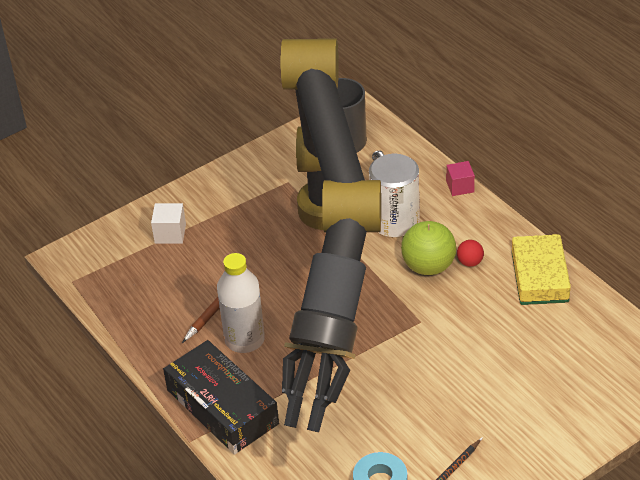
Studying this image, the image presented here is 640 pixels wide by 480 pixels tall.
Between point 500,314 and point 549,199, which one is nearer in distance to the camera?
point 500,314

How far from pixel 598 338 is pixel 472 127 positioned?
5.895ft

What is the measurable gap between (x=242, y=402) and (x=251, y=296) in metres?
0.150

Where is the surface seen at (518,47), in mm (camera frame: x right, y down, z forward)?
(535, -519, 4101)

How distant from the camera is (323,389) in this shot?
6.184 ft

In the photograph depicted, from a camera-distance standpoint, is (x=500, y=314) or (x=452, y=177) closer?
(x=500, y=314)

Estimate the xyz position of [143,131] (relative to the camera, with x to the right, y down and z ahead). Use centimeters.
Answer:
(-45.6, -28.0, 393.2)

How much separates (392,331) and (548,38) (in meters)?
2.141

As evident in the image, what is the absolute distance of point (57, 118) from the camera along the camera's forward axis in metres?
3.988

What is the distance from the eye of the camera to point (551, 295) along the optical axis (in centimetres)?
216.9

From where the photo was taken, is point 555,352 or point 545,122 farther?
point 545,122

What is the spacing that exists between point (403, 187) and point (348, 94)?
277mm

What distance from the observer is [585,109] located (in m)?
3.903

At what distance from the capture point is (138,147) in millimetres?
3888

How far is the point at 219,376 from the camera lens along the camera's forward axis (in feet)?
6.732

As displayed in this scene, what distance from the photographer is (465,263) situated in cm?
222.4

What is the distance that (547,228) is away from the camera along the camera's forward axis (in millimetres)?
3601
